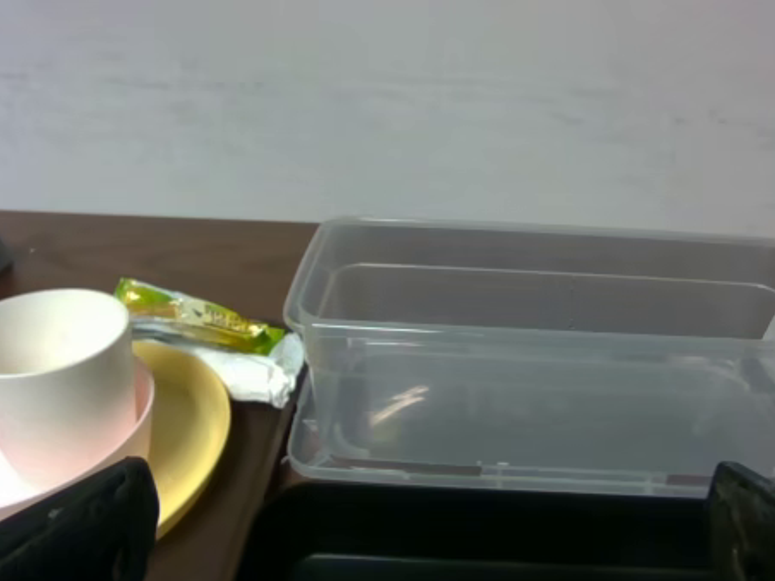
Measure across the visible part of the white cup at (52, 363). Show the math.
Actual size ~ 9.1 cm
Opposite edges: (11, 298), (108, 452)
Apparent size = sqrt((108 - 11)**2 + (452 - 298)**2) = 182 px
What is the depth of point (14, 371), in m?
0.27
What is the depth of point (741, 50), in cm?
52.2
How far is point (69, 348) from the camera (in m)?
0.28
